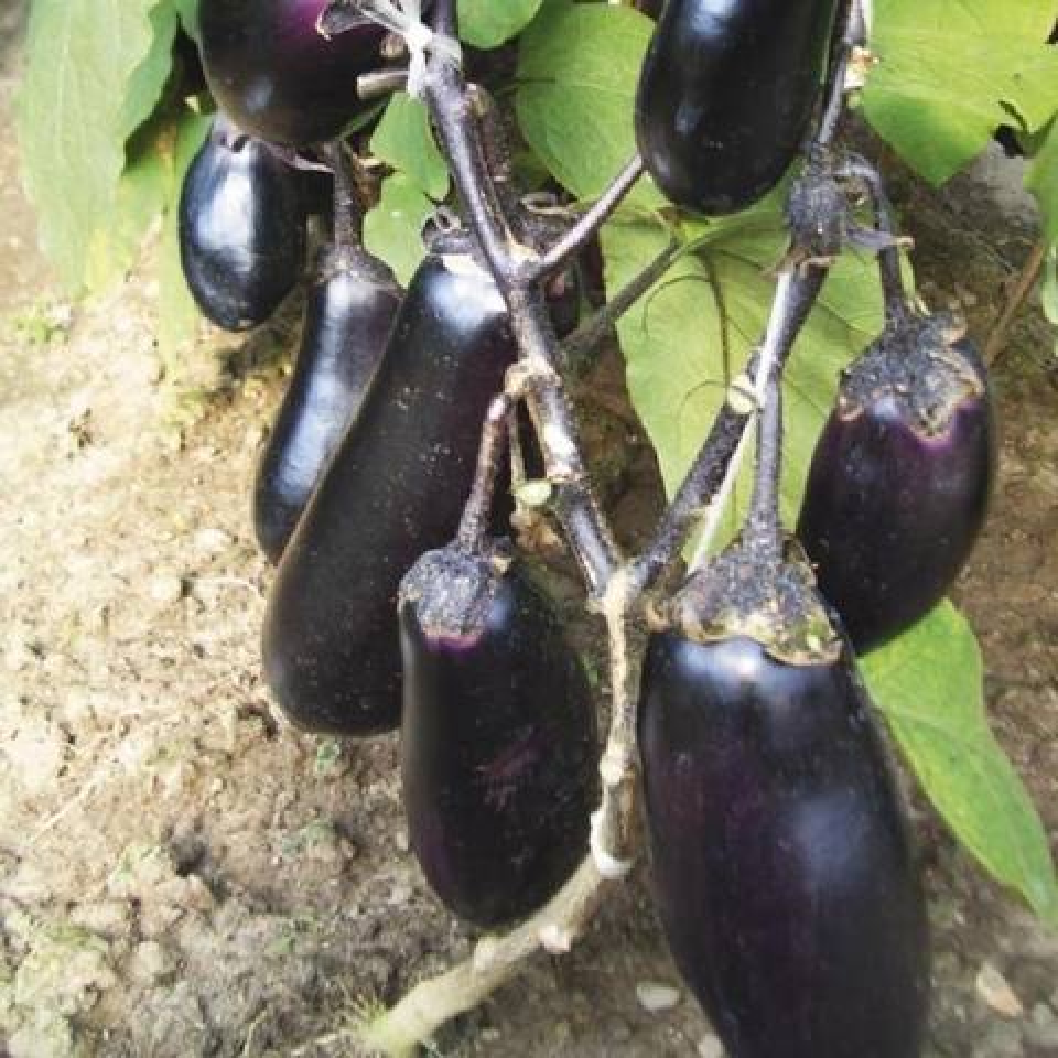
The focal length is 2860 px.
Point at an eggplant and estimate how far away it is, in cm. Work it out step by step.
Location: (386, 503)
Opposite edges: (307, 728), (474, 265)
Apparent size = √((474 - 307)² + (728 - 265)²) = 492 px
Physical size ≈ 19.3 cm
Depth = focal length × physical size / apparent size = 2860 × 19.3 / 492 = 112.2 cm
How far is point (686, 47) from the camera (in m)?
0.921
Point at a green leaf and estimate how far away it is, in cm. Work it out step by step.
Location: (726, 336)
Opposite edges: (607, 225), (823, 419)
Apparent size = √((823 - 607)² + (419 - 225)²) = 290 px
Physical size ≈ 12.8 cm
Depth = focal length × physical size / apparent size = 2860 × 12.8 / 290 = 126.2 cm
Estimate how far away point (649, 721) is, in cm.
93.7
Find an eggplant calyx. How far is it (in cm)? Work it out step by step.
Location: (757, 609)
Opposite edges: (682, 589), (838, 635)
Apparent size = √((838 - 682)² + (635 - 589)²) = 163 px
Physical size ≈ 5.2 cm
Depth = focal length × physical size / apparent size = 2860 × 5.2 / 163 = 91.2 cm
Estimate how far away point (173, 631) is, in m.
1.695
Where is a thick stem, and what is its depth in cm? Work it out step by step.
Location: (730, 433)
Opposite edges: (644, 589), (816, 265)
Apparent size = √((816 - 644)² + (589 - 265)²) = 367 px
Physical size ≈ 12.2 cm
Depth = focal length × physical size / apparent size = 2860 × 12.2 / 367 = 95.1 cm
